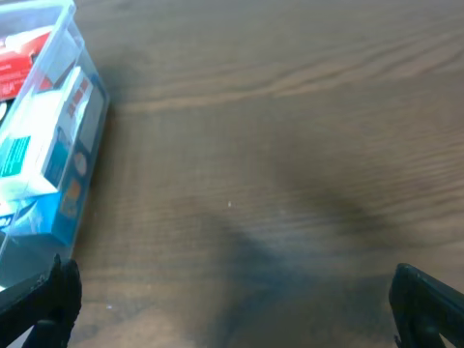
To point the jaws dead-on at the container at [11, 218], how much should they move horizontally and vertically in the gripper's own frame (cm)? It's 16.1 centimetres to the left and 5.2 centimetres down in the gripper's frame.
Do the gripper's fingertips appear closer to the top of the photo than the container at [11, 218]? No.
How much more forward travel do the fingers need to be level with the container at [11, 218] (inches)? Looks like 4.6 inches.
